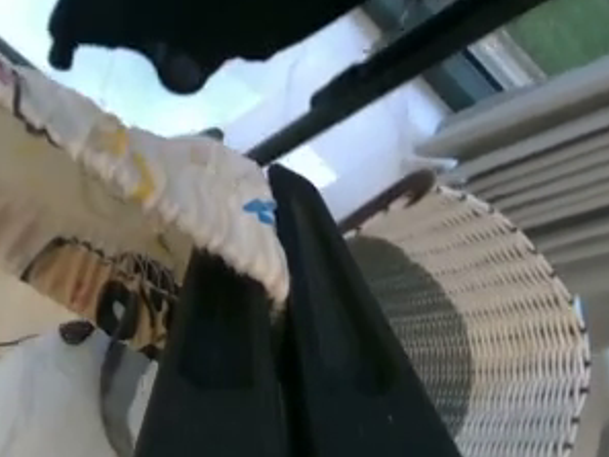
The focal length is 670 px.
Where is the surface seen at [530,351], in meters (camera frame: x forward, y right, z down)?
(0.895, 0.281, 0.154)

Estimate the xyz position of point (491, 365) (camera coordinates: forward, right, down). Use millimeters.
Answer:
(914, 238, 177)

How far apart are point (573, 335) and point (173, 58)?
23.12 inches

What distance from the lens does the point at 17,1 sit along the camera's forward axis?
3.098ft

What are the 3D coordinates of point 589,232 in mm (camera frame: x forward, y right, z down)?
(1377, 545, 5)

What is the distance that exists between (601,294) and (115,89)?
1.09 meters

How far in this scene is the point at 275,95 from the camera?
1.19 m

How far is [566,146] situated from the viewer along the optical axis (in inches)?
51.48

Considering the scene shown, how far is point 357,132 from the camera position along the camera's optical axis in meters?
1.39

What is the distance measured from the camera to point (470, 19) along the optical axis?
21.29 inches

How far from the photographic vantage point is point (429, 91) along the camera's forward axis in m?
1.51

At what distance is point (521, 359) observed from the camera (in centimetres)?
89.6

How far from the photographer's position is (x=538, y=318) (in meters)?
0.89

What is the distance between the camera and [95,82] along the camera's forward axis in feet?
3.26
